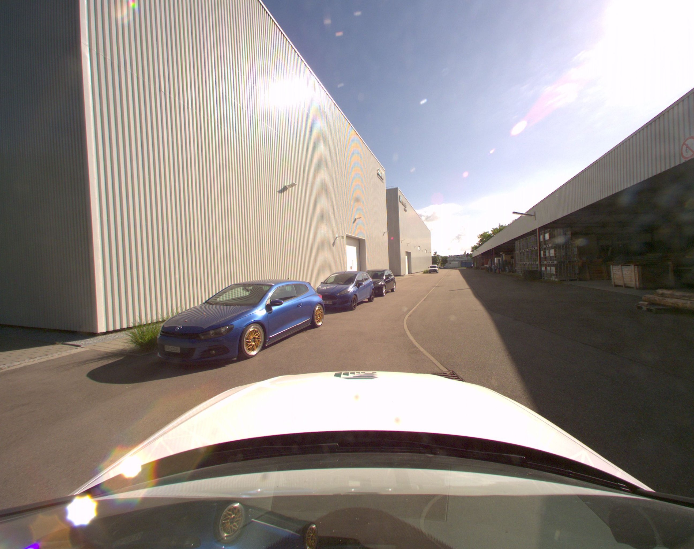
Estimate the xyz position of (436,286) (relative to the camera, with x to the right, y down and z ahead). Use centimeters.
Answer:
(658, 108, 2031)

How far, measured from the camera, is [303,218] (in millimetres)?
15594

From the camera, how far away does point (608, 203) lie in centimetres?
1862

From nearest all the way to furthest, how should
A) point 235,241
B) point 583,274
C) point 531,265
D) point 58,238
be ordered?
point 58,238, point 235,241, point 583,274, point 531,265

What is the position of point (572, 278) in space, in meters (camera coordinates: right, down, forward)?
(13.78, 0.35, 16.20)

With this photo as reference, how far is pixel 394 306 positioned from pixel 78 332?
10016mm

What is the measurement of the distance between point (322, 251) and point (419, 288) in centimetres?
754

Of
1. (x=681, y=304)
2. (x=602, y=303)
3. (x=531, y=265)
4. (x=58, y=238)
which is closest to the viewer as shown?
(x=681, y=304)

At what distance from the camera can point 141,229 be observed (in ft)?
24.6

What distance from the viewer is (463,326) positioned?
641 centimetres

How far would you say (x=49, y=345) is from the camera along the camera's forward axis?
6.12 metres

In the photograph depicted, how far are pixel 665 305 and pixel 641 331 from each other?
2.70 metres

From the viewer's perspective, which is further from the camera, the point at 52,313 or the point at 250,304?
the point at 52,313

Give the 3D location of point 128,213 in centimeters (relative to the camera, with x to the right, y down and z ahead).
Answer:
(-620, -162, 723)

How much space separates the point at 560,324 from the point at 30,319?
14.6m

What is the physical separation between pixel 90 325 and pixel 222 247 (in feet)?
14.6

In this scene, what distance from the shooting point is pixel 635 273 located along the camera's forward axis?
1050cm

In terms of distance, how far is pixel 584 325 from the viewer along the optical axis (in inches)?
221

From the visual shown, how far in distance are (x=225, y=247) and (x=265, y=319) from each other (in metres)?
6.36

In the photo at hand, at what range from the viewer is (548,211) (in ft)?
57.3

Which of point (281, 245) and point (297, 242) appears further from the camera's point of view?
point (297, 242)

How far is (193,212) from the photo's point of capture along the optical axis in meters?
9.05

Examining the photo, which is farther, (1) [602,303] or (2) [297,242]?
(2) [297,242]
